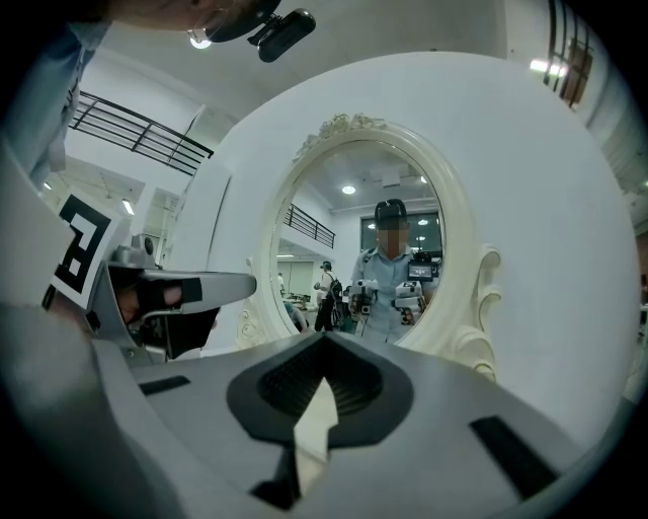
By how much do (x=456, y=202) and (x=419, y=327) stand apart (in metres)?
0.211

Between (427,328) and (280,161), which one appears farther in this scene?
(280,161)

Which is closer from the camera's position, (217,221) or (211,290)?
(211,290)

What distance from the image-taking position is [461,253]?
0.186 metres

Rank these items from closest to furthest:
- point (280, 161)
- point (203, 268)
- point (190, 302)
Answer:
point (190, 302) < point (280, 161) < point (203, 268)

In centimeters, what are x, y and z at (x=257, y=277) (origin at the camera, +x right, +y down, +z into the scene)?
(-19.4, 6.0, 41.9)

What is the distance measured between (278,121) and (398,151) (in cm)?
81.8

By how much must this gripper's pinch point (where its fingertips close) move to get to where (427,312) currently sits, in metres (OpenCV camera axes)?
(0.165, 0.033, 0.094)

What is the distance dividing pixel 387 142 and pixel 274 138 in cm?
63.5

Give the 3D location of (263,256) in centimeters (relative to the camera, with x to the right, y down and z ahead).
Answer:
(-18.3, 0.1, 44.0)

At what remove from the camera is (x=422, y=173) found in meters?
0.264

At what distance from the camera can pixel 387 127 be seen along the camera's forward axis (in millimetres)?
283

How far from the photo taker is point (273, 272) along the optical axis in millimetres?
447

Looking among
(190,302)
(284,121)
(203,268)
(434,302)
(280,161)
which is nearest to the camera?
(190,302)

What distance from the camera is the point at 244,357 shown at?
0.065 meters

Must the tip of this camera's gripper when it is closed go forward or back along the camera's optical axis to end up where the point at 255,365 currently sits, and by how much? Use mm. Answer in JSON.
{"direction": "back", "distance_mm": 47}

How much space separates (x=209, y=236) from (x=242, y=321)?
779 millimetres

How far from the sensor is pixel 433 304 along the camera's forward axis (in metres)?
0.198

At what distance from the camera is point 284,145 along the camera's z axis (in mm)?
574

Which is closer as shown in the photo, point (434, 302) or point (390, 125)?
point (434, 302)

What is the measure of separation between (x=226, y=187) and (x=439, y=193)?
49.35 inches

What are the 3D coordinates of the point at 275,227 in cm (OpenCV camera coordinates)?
(-15.5, -9.3, 46.9)

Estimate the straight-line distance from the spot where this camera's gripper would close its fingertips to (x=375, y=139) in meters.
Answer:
0.439

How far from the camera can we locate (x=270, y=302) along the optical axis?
394mm

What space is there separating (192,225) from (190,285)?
3.467 feet

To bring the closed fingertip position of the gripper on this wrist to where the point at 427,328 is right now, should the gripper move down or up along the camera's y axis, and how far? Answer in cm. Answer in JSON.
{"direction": "down", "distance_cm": 5.3}

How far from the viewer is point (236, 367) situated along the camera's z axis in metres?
0.055
